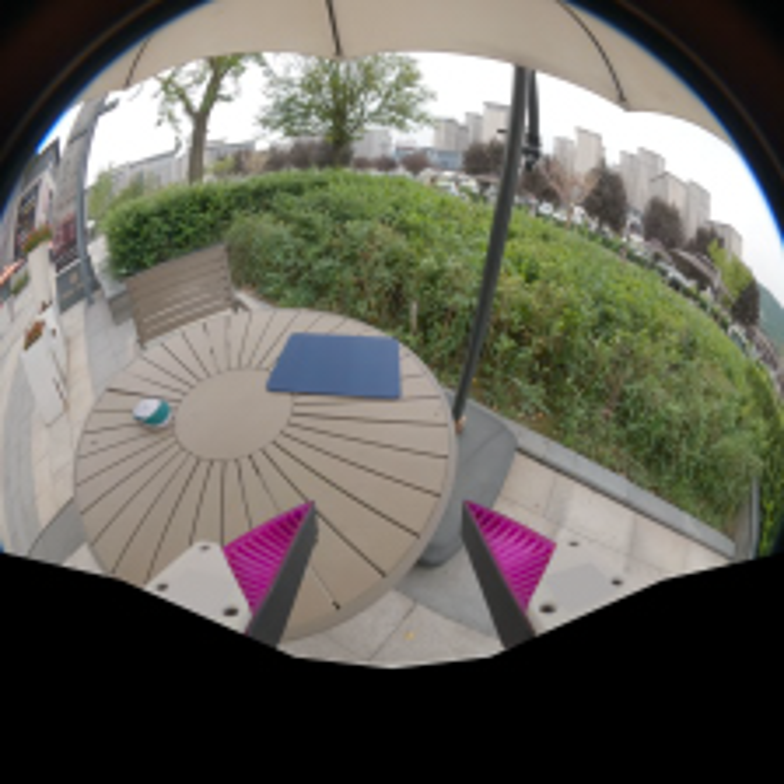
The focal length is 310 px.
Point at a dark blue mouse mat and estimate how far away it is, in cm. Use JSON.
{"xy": [337, 365], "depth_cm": 60.2}
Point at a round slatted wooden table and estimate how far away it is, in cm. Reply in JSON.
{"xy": [246, 456], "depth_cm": 41.8}
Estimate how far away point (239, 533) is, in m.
0.327
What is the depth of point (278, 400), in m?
0.517
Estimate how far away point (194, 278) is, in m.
0.979
